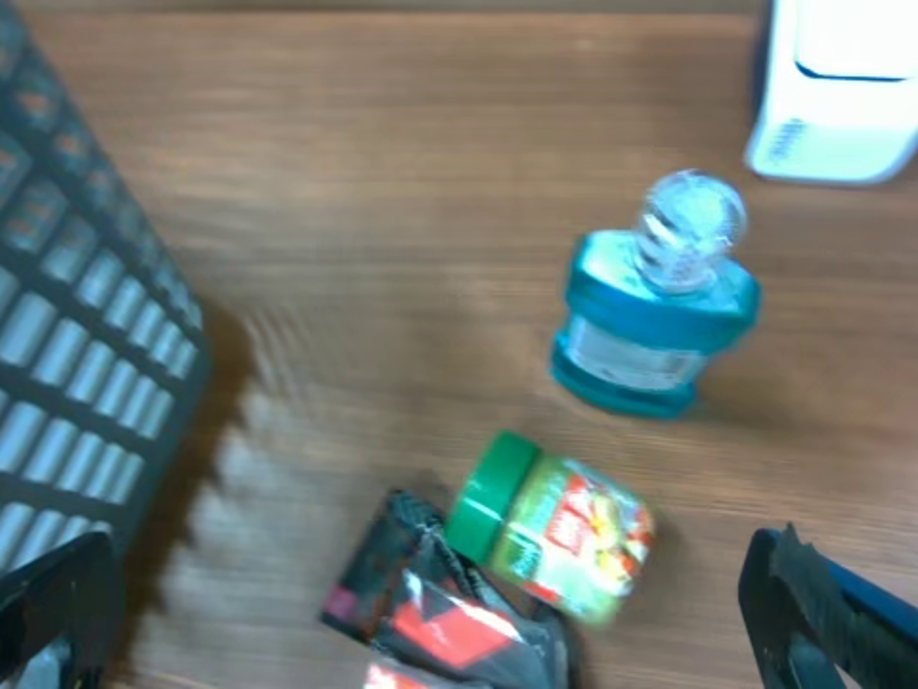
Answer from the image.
Depth-wise, along the approach, the grey slatted basket @ (18,362) lies in front of the fingers by 129mm.
The white barcode scanner @ (850,60) lies roughly 416mm from the fingertips.
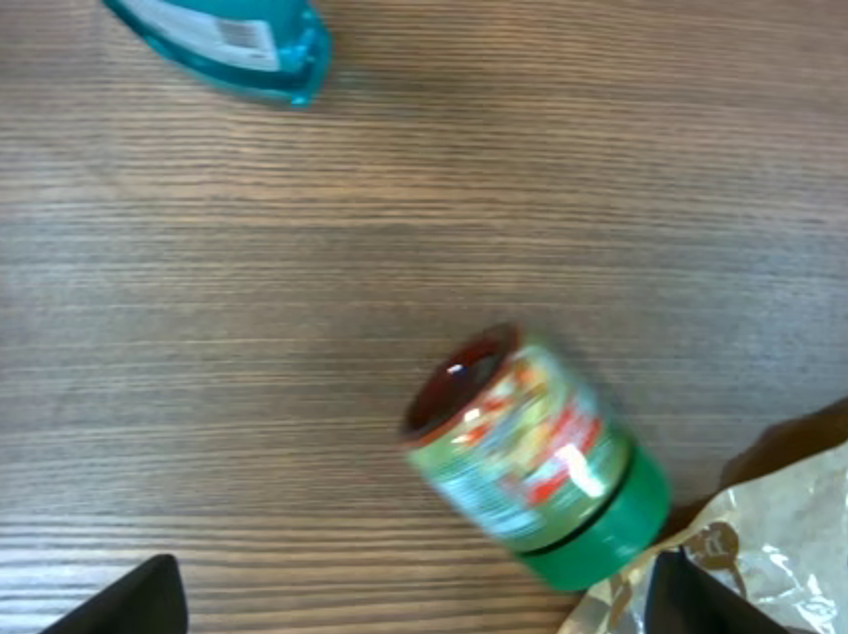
Depth-wise, along the approach, the bottle @ (519,445) lies in front of the fingers by 110mm.
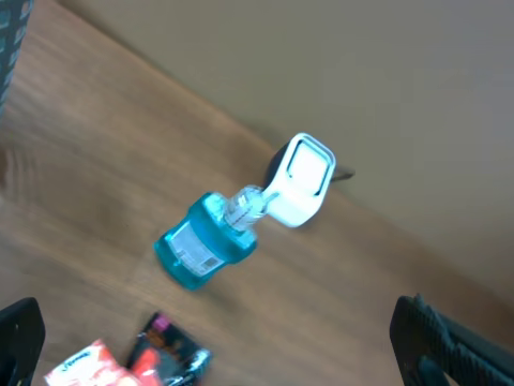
Depth-wise, along the approach, the bottle @ (210,241) lies in front of the fingers by 227mm.
